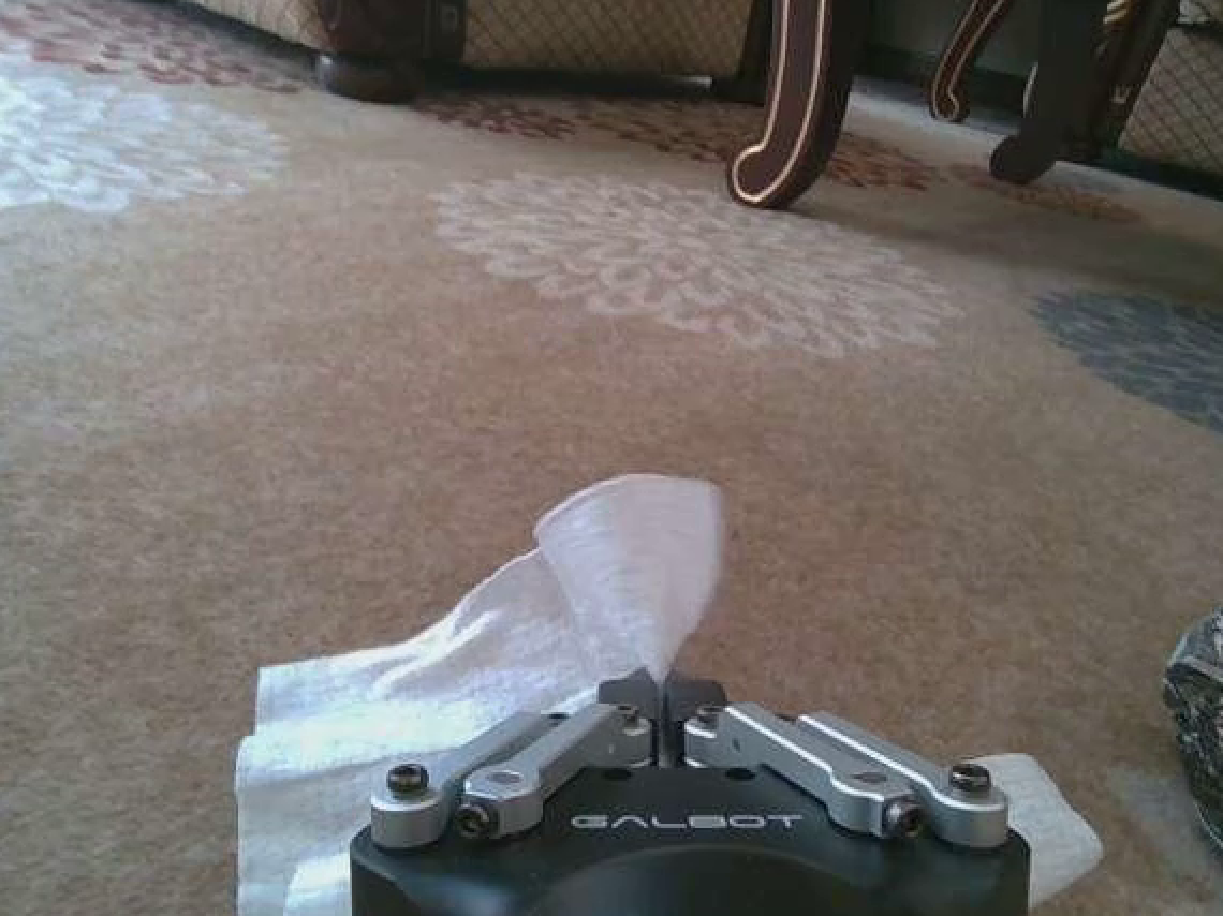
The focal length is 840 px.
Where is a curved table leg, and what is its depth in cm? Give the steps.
Position in the image: (820, 24)
Opposite edges: (769, 83), (844, 102)
Span in the image = √((844 − 769)² + (102 − 83)²) = 77 px
True span ≈ 7.7 cm
Depth = focal length × true span / span in the image = 840 × 7.7 / 77 = 84.0 cm
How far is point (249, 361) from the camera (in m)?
0.420
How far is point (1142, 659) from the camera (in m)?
0.333
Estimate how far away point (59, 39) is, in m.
1.034
